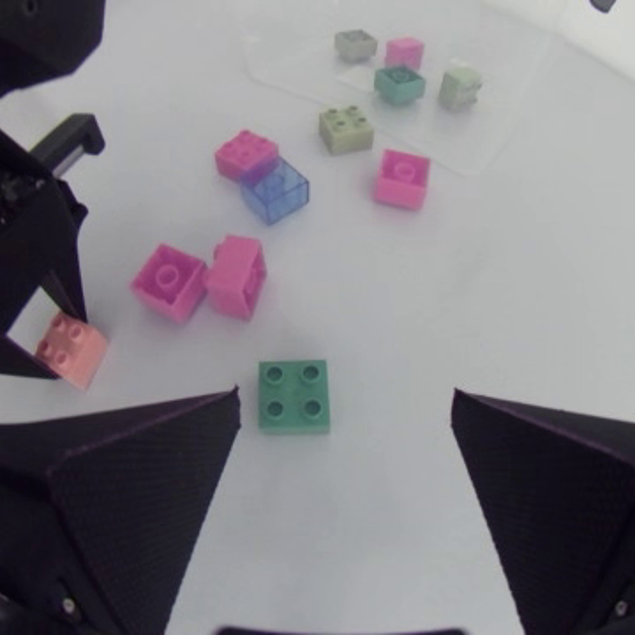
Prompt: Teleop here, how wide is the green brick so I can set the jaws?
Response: 31 mm or so.

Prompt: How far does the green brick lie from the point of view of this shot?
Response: I'd say 174 mm.

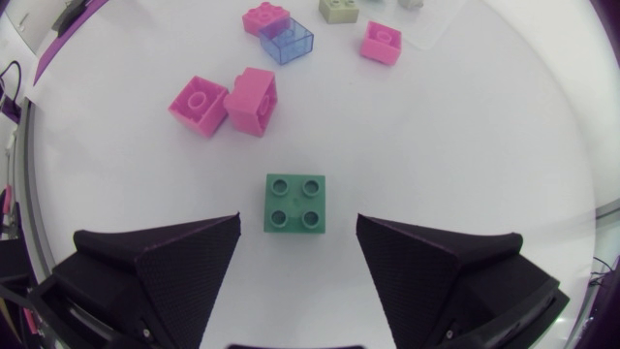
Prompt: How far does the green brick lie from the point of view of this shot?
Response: I'd say 112 mm.

